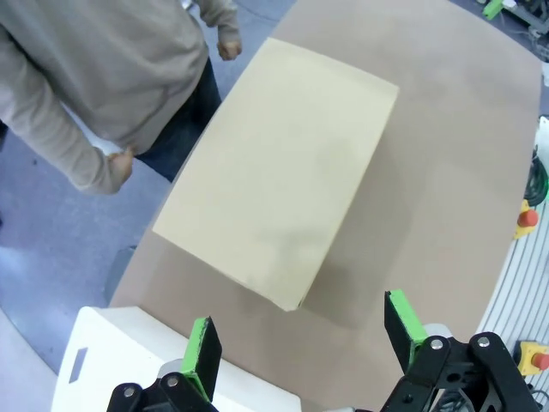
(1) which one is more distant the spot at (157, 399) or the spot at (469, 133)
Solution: The spot at (469, 133).
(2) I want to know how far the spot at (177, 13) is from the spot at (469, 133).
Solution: Approx. 60.4 cm.
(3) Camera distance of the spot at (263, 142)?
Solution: Approx. 40.2 cm.
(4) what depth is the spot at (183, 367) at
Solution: Approx. 9.8 cm.
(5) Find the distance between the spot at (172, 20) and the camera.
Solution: Approx. 48.8 cm.
